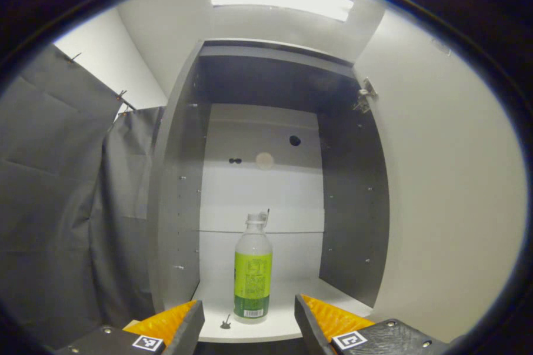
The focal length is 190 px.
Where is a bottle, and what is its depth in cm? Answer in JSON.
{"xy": [255, 247], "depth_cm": 27.9}
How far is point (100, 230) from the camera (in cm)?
74.9
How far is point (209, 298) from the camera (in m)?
0.379
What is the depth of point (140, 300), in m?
0.716
